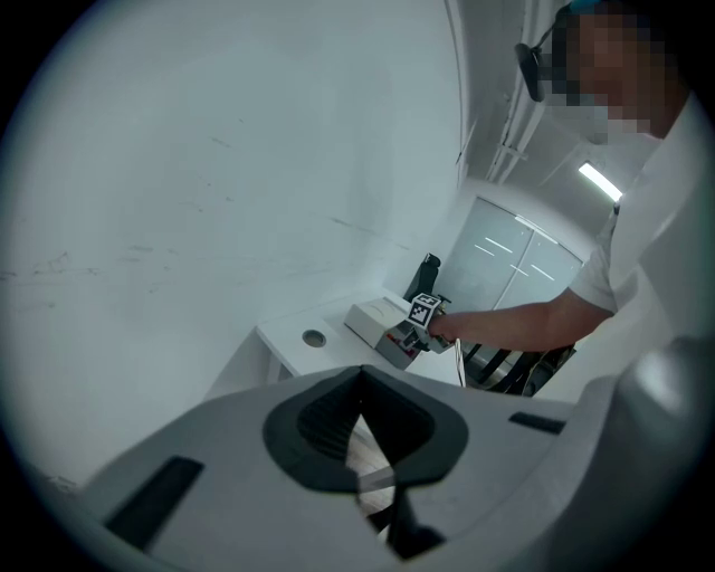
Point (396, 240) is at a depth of 94.8 centimetres.
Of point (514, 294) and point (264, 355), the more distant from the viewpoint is point (514, 294).
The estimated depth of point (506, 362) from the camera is 194.9 centimetres.
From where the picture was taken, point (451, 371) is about 55.3 centimetres away.
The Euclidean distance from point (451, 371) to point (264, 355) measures 66.2 centimetres.
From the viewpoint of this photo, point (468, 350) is 239.6 centimetres away.
